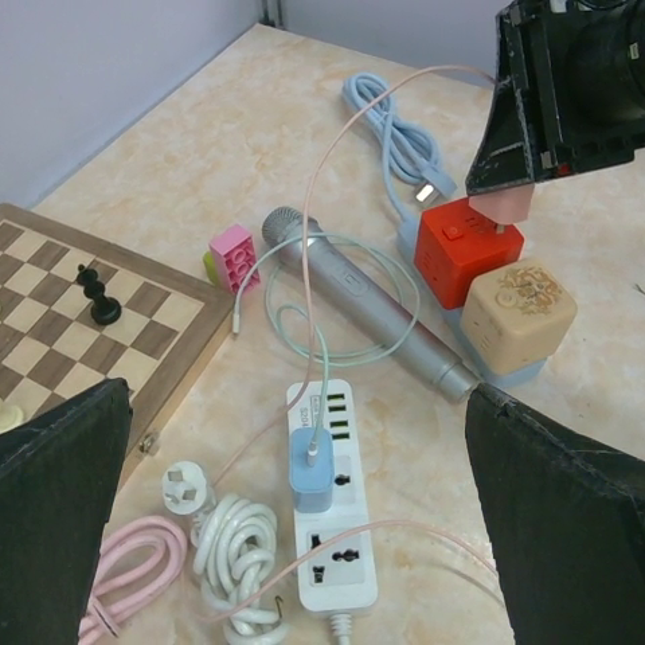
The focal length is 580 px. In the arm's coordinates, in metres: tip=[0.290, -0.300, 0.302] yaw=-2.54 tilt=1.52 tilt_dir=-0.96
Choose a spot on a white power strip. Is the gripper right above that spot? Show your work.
White power strip: at (339, 574)
Where the gripper would land: (333, 607)
Gap right in the image ≈ 0.004 m
Gap up in the image ≈ 0.019 m
Image right, in the arm's axes = (cos(yaw), sin(yaw)) = (cos(-2.54), sin(-2.54)) = (-0.824, -0.566)
Image up, in the arm's axes = (-sin(yaw), cos(yaw)) = (0.566, -0.824)
Move = gap right · image right + gap up · image up = 0.004 · (-0.824, -0.566) + 0.019 · (0.566, -0.824) = (0.007, -0.018) m
New position = tip + move = (0.290, -0.300) + (0.007, -0.018) = (0.297, -0.318) m
Length of the move = √(0.007² + (-0.018)²) = 0.019 m
Lined up (within 0.02 m)? 0.019 < 0.02, so yes
